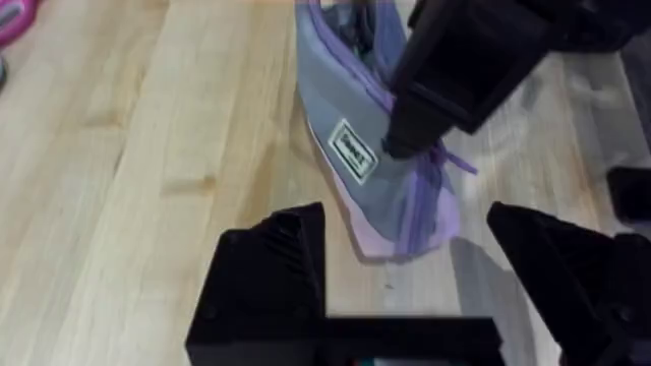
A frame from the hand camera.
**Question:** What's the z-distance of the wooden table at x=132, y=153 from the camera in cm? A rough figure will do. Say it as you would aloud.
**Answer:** thirty-two centimetres

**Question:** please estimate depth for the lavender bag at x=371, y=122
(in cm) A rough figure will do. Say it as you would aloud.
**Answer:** twenty-one centimetres

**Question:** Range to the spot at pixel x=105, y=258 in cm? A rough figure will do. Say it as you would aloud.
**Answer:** twenty-nine centimetres

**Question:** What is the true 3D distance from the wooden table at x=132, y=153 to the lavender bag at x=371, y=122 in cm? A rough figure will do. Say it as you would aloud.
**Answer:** twenty-three centimetres

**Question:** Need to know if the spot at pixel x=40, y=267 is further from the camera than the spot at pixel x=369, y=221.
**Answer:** yep

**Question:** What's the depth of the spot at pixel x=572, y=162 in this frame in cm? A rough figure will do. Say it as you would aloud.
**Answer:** thirty-one centimetres

